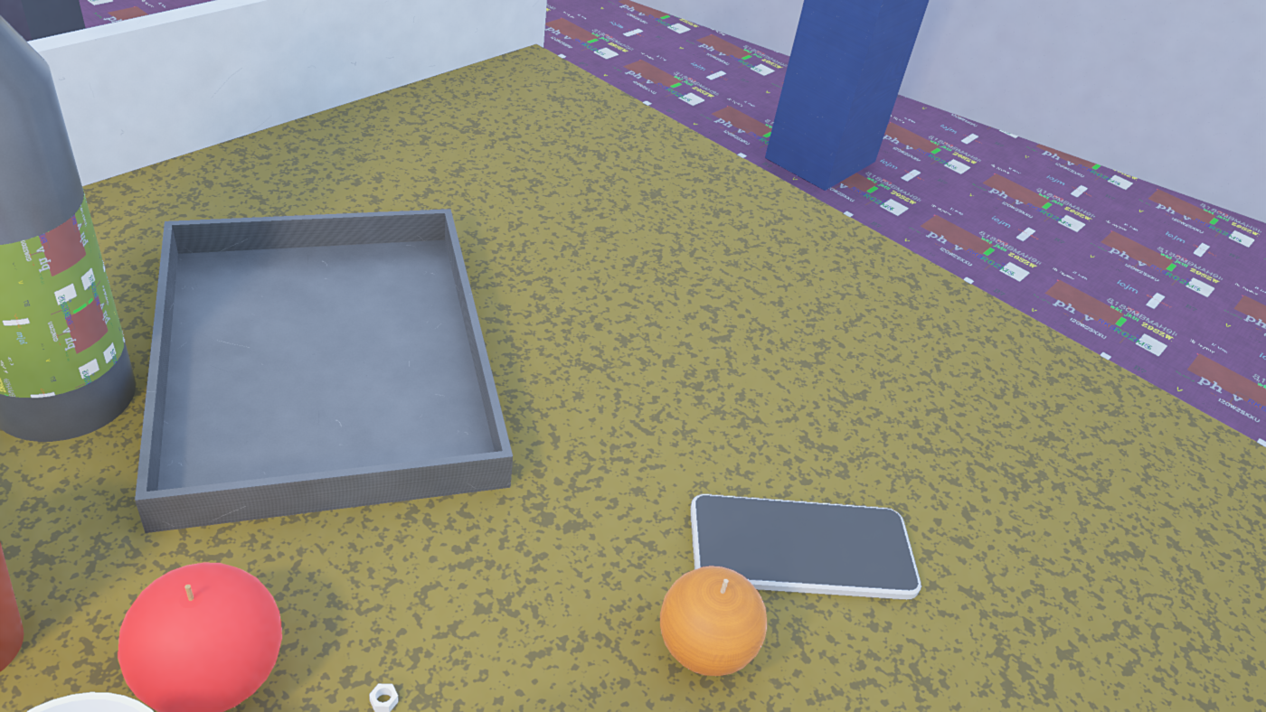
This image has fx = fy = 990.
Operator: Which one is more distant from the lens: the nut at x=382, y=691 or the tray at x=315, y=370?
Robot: the tray
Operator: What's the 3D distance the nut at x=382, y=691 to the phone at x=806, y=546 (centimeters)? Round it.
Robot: 28 centimetres
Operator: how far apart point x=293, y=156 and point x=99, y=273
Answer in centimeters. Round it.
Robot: 34 centimetres
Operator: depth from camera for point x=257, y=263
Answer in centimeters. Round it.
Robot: 80 centimetres
